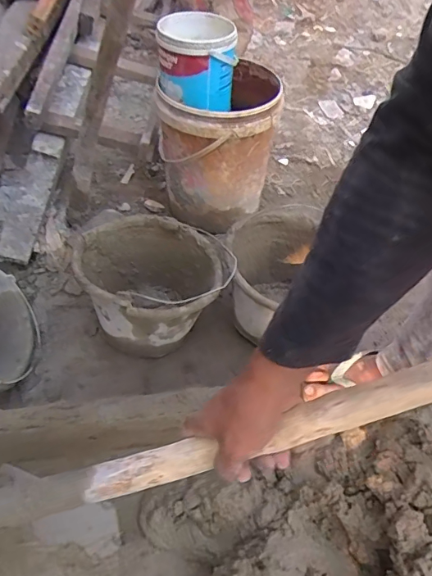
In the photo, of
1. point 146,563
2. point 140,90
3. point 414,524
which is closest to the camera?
point 414,524

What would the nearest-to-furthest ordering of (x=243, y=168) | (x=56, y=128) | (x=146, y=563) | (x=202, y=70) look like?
(x=146, y=563) → (x=202, y=70) → (x=243, y=168) → (x=56, y=128)

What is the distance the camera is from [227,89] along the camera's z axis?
1.11 m

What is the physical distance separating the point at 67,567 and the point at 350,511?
0.43 metres

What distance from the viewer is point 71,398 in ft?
3.29

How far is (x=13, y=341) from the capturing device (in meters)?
1.05

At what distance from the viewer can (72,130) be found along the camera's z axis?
1.32 m

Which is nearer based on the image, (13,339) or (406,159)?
(406,159)

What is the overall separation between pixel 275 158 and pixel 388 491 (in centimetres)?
110.4

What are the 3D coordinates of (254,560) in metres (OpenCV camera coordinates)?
(0.060, 0.427, 0.724)

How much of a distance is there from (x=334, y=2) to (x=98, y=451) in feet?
7.84

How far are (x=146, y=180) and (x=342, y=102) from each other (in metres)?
0.84

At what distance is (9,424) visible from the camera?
32.23 inches

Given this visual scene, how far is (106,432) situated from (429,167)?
2.311 ft

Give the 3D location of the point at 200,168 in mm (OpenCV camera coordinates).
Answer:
(-38, -289, 1122)

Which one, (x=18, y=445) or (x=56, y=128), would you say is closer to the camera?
(x=18, y=445)

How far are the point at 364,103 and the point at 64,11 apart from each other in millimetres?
1111

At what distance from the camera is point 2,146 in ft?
4.60

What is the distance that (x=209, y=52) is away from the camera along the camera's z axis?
1.01 m

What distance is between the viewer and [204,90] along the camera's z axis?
1.07m

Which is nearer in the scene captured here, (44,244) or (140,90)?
(44,244)

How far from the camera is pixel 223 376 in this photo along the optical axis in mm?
1022

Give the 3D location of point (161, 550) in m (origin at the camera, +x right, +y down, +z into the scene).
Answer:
(-0.097, 0.465, 0.819)
